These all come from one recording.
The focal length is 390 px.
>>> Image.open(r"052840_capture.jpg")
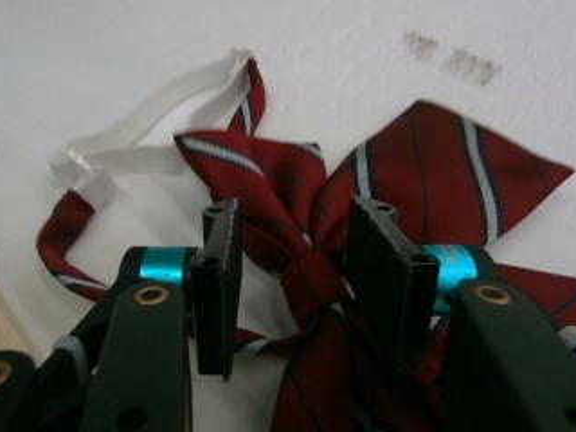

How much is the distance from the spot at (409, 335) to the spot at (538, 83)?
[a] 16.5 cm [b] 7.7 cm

a

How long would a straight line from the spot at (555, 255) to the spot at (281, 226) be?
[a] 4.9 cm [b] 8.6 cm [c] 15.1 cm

b

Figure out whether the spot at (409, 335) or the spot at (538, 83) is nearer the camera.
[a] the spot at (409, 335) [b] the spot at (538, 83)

a

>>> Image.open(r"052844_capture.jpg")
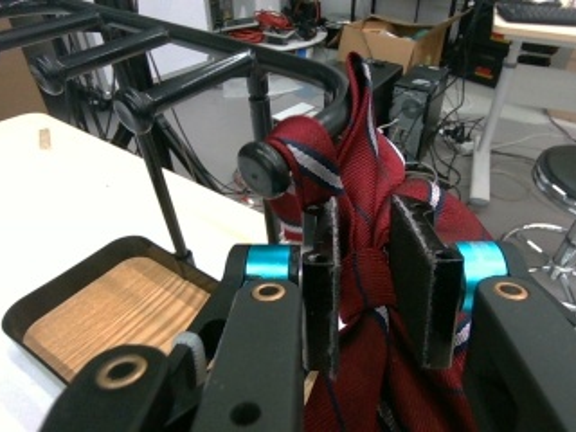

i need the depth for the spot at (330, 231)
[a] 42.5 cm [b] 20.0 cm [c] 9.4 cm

c

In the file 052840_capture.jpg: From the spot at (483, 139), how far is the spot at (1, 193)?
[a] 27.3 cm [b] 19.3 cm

b

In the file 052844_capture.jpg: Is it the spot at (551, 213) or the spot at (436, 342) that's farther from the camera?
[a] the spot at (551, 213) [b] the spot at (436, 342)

a

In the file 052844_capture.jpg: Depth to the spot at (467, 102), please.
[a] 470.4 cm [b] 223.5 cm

b

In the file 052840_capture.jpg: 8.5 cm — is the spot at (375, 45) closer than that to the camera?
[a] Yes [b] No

b

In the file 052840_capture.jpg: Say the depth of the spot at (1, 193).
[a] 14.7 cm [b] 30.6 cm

a

